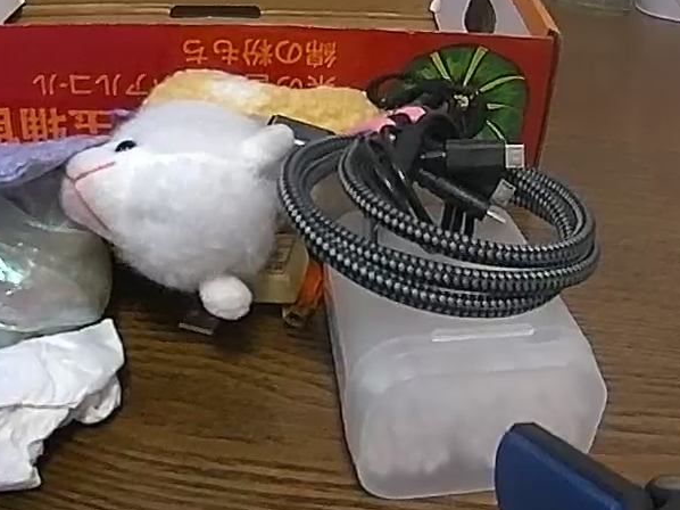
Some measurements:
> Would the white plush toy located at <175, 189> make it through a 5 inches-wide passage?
yes
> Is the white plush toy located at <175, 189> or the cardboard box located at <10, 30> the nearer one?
white plush toy
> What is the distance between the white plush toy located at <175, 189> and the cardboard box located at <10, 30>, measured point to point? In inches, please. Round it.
6
